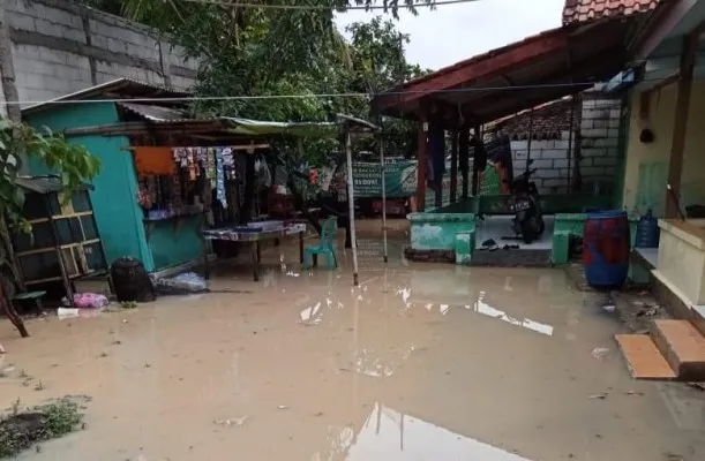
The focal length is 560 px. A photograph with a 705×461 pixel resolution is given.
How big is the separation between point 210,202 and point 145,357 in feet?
17.0

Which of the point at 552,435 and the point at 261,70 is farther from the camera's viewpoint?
the point at 261,70

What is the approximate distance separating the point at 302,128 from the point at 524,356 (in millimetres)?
4476

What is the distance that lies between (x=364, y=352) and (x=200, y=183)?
219 inches

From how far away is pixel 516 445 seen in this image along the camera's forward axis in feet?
10.7

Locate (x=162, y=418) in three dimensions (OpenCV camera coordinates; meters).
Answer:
(-1.26, 1.25, 3.72)

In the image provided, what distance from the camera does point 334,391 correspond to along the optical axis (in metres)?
4.11

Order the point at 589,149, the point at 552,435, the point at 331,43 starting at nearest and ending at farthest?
the point at 552,435
the point at 331,43
the point at 589,149

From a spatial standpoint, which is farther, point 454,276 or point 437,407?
point 454,276

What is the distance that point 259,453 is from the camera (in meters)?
3.23

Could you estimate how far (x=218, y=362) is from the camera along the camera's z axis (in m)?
4.79

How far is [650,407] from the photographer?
143 inches

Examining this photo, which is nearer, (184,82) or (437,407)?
(437,407)

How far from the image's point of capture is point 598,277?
652 centimetres

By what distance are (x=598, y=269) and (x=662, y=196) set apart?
6.23 feet

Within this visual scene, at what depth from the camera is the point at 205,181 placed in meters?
9.55

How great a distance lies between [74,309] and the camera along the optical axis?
6.55 meters

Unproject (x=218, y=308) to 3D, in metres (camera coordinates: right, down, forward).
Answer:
(-1.58, 0.92, 6.63)

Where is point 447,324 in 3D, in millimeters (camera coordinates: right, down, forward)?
(962, 956, 5723)

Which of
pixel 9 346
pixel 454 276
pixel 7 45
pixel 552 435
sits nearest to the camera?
pixel 552 435

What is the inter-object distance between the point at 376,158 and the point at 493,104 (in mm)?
5245

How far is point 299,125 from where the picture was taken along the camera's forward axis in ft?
25.1

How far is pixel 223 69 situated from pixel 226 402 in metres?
6.47
